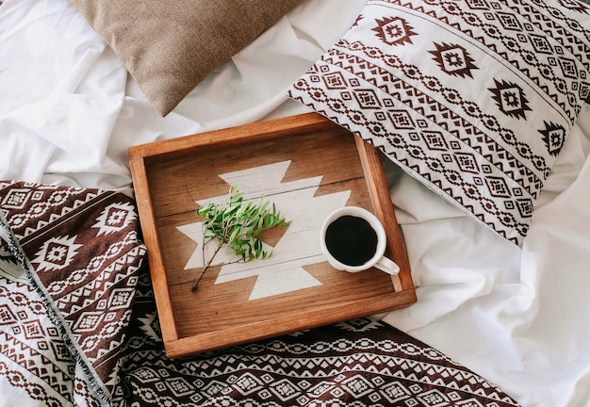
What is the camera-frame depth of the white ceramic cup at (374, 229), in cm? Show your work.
Edge pixels: (326, 218), (398, 274)
Physical span parallel to the image plane ≈ 14.0 cm
Span in pixels = √((398 − 326)² + (274 − 218)²) = 91 px
Focal length ≈ 600 px
Depth = focal length × physical span ÷ span in pixels = 600 × 14.0 ÷ 91 = 92.3 cm
